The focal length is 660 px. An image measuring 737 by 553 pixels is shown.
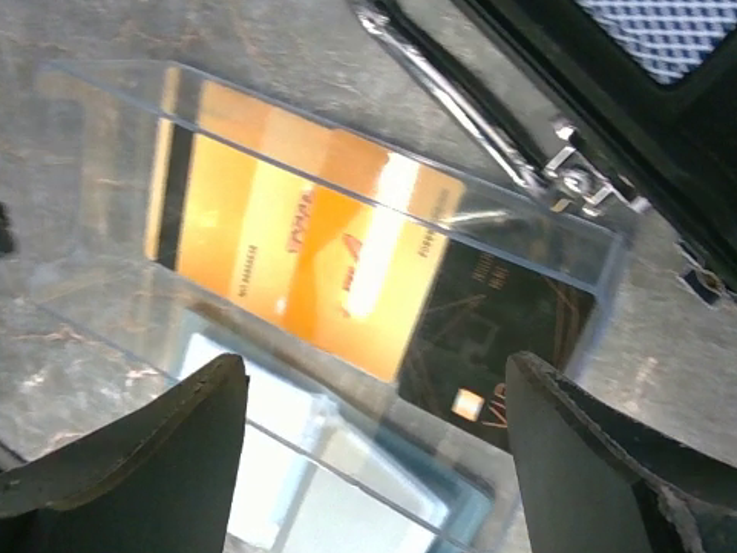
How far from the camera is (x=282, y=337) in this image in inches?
11.34

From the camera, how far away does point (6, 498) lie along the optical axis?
0.069m

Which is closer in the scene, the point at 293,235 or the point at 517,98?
the point at 517,98

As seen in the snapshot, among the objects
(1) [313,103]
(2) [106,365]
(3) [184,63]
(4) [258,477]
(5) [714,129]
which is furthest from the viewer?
(2) [106,365]

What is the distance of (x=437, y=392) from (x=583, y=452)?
0.549 ft

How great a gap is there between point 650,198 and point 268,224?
15.4cm

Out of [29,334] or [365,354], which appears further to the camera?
[29,334]

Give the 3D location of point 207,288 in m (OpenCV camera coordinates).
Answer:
(-0.072, 0.006, 0.300)

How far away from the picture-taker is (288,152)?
10.25 inches

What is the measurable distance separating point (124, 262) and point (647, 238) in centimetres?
23.3

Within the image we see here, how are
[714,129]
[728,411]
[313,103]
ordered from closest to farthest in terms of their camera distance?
[714,129] → [728,411] → [313,103]

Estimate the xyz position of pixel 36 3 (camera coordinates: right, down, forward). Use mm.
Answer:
(-147, -120, 296)

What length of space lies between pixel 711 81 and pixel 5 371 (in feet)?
1.273

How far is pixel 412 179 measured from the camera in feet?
0.788

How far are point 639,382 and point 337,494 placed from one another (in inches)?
5.25

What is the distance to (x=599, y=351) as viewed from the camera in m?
0.228

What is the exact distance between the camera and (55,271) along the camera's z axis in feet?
1.124

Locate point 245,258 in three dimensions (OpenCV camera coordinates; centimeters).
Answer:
(-5.2, -0.8, 28.5)

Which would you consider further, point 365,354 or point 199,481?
point 365,354

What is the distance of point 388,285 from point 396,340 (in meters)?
0.023

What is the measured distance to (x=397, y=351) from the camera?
0.867ft

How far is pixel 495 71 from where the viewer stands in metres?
0.216

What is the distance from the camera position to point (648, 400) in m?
0.225
